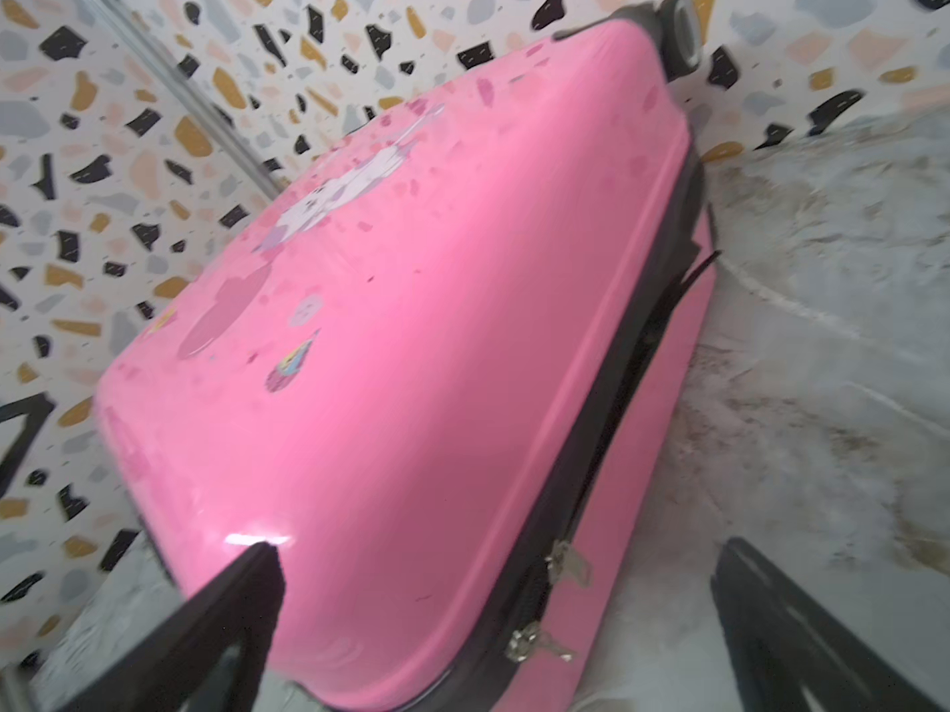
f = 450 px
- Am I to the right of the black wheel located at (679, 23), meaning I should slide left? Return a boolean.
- false
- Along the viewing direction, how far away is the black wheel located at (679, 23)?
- Around 0.332 m.
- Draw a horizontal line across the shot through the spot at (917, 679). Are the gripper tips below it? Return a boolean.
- False.
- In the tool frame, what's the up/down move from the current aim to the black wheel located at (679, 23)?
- Should be 0.116 m up.
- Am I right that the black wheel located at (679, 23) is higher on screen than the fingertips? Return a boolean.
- True.
